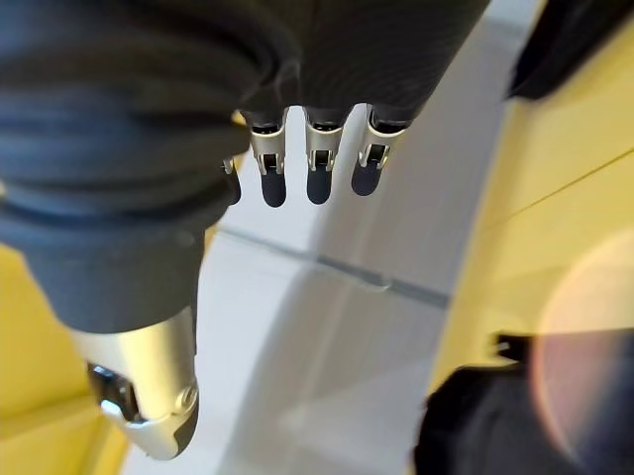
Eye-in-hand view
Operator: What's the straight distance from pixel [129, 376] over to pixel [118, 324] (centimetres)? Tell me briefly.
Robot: From pixel [129, 376] to pixel [118, 324] it is 1.4 centimeters.
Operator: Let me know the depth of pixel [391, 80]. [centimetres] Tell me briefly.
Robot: The scene depth at pixel [391, 80] is 7.5 centimeters.
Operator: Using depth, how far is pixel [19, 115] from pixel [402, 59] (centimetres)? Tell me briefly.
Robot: The estimated distance from pixel [402, 59] to pixel [19, 115] is 7.1 centimeters.
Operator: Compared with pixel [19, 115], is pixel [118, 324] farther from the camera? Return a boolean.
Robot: True
